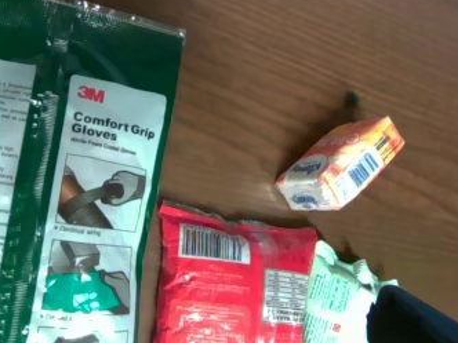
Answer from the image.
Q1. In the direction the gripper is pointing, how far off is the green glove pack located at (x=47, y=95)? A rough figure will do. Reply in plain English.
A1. The along-axis distance from the fingertips to the green glove pack located at (x=47, y=95) works out to 171 mm.

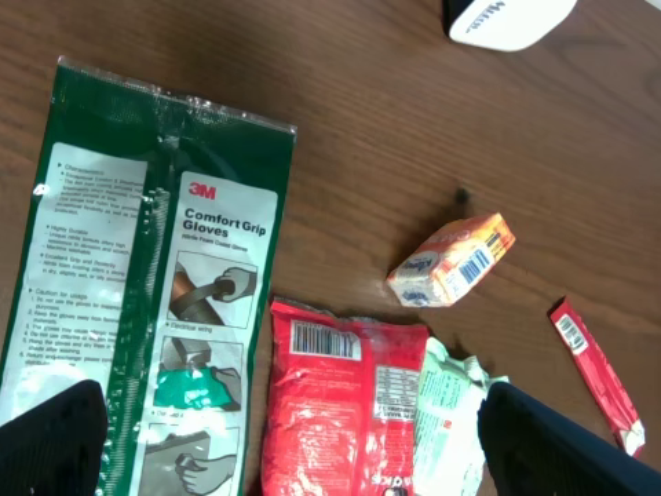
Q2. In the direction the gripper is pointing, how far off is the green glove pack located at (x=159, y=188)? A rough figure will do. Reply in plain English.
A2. The along-axis distance from the fingertips to the green glove pack located at (x=159, y=188) works out to 172 mm.

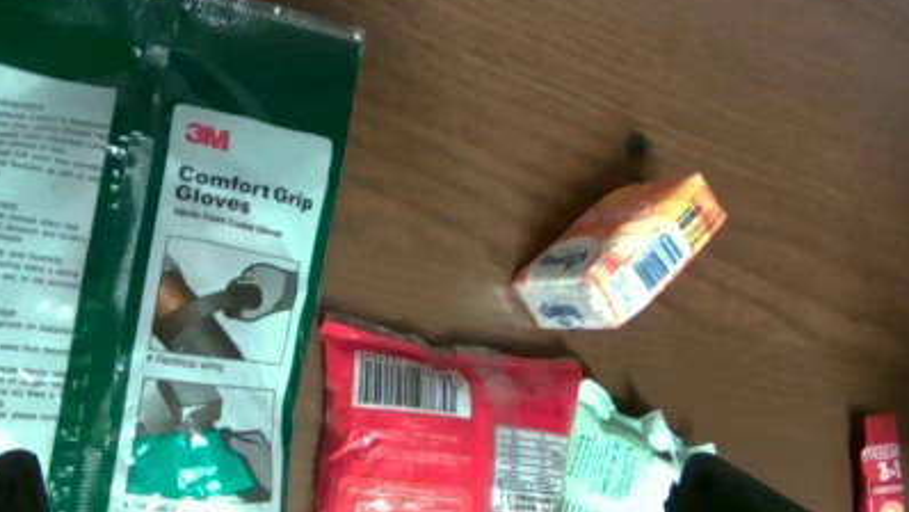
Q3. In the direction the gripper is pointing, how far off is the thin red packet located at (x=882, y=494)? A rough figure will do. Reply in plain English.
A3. The along-axis distance from the fingertips to the thin red packet located at (x=882, y=494) works out to 214 mm.

